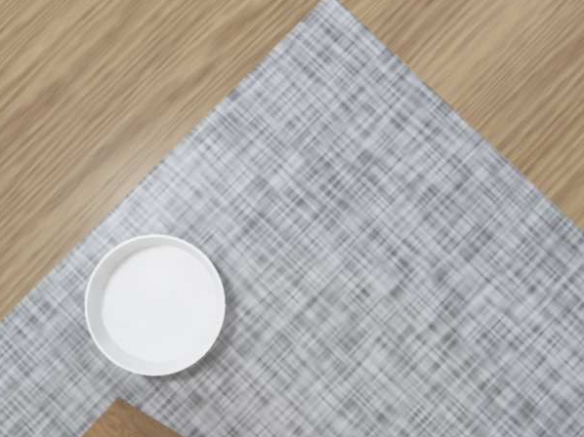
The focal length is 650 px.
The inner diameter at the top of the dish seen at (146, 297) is 68 millimeters.
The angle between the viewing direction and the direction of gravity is 7 degrees.
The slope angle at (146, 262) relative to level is 0 degrees.
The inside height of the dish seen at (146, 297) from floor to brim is 17 millimeters.
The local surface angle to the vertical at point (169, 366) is 12 degrees.
